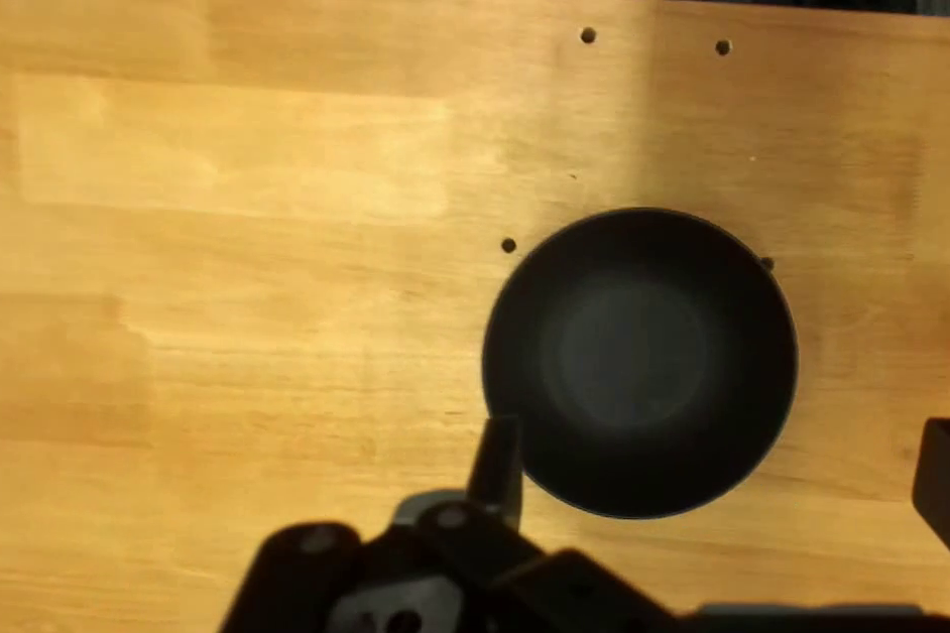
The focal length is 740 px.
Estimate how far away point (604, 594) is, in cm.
9.0
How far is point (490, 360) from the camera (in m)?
0.41
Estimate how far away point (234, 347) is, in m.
0.48
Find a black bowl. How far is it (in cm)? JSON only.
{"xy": [643, 341], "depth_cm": 46.2}
